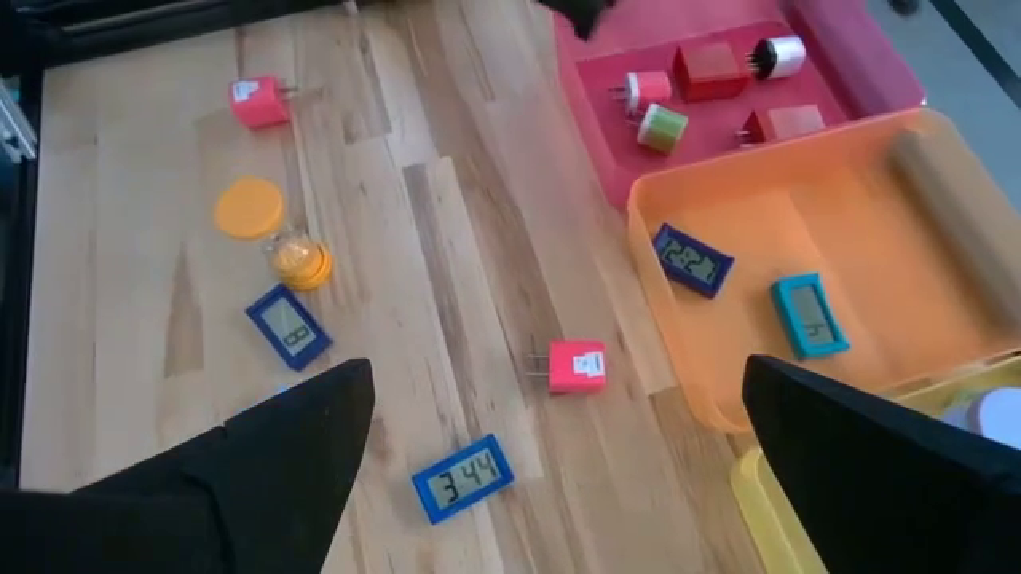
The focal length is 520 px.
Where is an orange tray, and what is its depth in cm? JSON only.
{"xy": [806, 206], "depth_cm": 43.3}
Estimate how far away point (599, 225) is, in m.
0.433
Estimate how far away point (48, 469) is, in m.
0.366
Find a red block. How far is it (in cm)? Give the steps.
Location: (710, 66)
Endpoints: (675, 74), (748, 67)
Span in pixels = √((748 − 675)² + (74 − 67)²) = 73 px
True span ≈ 6.2 cm
Depth = focal length × true span / span in pixels = 520 × 6.2 / 73 = 44.2 cm
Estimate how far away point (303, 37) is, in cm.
51.7
